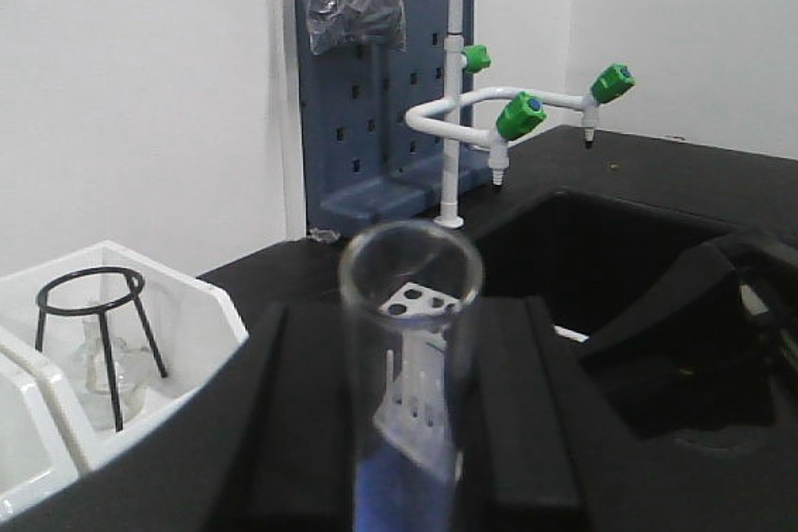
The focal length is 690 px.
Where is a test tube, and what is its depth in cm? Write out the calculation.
Pixel: (410, 273)
Endpoints: (350, 380), (467, 380)
Size in the image = 467 − 350 = 117 px
Physical size ≈ 1.6 cm
Distance from the camera = focal length × physical size ÷ size in the image = 690 × 1.6 ÷ 117 = 9.4 cm
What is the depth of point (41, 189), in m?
0.710
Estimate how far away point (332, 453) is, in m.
0.080
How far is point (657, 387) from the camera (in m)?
0.270
